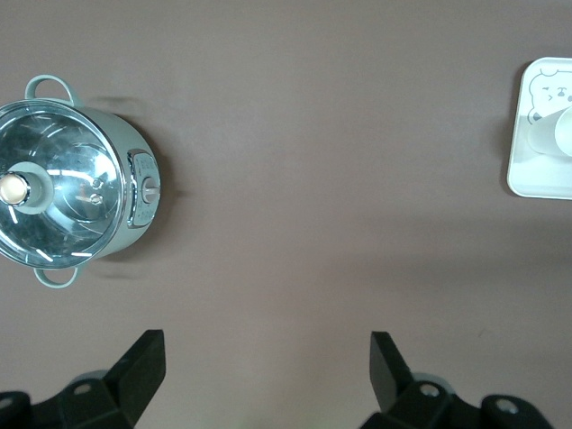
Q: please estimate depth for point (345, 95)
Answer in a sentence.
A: It's 58.0 centimetres away.
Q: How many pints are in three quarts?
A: There are six pints in three quarts.
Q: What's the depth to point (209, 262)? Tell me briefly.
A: Looks like 63.2 centimetres.
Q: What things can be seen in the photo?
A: There is a pale pot with a glass lid, a white tray with a cup on it, and two black gripper fingers on a plain beige surface.
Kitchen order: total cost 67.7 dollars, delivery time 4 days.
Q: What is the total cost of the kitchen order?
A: The total cost is 67.7 dollars.
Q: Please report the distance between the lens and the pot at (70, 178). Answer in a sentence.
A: The camera is 55.1 centimetres from the pot at (70, 178).
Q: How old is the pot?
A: The photo can't show how old the pot is.
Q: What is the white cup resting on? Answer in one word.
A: Tray
